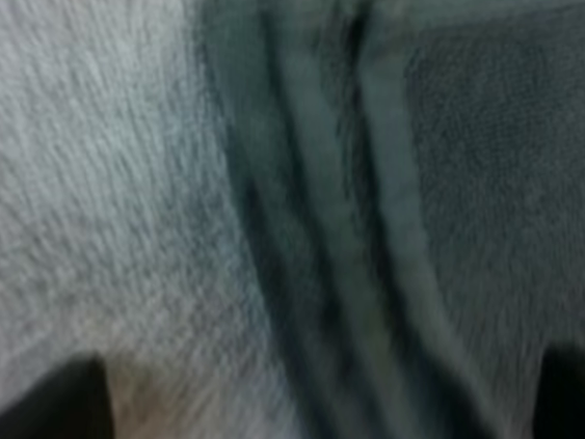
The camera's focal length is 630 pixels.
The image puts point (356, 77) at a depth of 13 cm.
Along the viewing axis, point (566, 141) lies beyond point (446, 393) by 3 cm.
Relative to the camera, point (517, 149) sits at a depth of 15 cm.
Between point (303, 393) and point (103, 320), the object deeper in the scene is point (303, 393).
